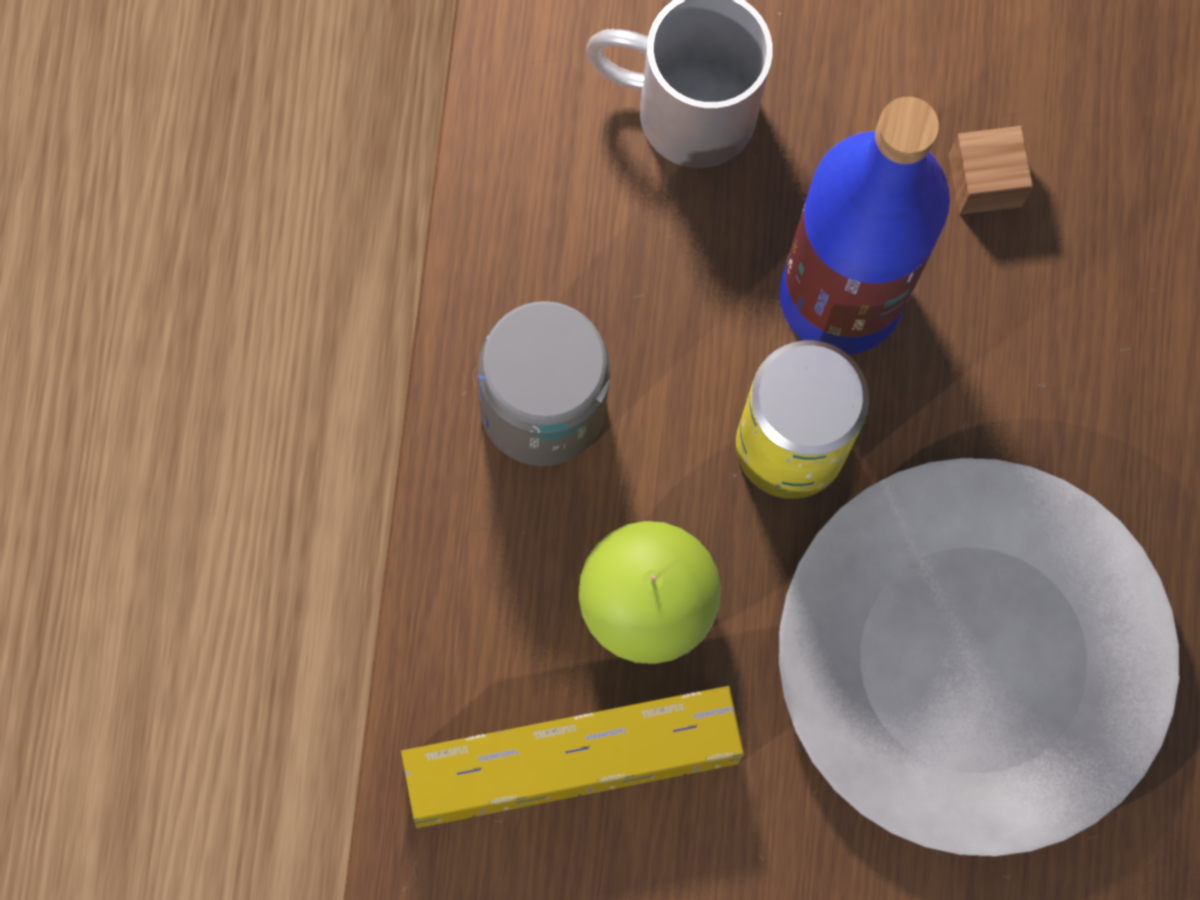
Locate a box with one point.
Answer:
(572, 757)

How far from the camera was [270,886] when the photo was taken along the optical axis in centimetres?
245.9

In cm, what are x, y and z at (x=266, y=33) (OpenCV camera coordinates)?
(-30.6, -38.3, 263.9)

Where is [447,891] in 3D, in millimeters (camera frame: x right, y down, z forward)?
(-88, 254, 1652)

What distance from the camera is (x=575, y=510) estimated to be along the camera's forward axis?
5.599ft

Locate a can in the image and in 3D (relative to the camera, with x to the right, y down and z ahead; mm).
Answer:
(801, 419), at (112, -17, 1598)

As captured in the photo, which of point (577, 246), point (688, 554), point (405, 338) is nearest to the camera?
point (688, 554)

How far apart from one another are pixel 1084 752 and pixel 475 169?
506 mm

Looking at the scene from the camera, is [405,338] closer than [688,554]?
No

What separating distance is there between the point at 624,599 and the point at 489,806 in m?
0.14

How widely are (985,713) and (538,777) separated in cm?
26.9

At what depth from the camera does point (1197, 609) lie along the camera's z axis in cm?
170.4

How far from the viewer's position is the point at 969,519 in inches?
67.04

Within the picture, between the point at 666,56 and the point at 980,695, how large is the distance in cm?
42.9

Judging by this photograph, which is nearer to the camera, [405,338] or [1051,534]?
[1051,534]

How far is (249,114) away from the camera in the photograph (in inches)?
103.16

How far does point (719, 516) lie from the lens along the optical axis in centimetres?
170.8

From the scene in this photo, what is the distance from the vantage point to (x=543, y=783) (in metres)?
1.62

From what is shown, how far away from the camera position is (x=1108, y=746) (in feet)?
5.48
